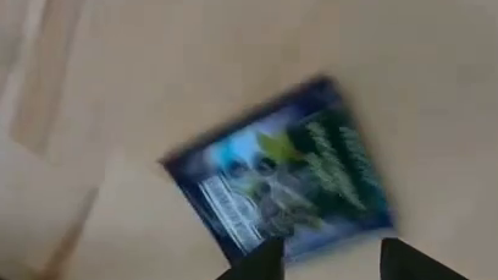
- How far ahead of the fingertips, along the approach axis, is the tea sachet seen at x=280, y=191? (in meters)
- Still 0.053 meters.
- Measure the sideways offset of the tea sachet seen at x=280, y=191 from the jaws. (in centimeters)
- 2.0 centimeters left or so.
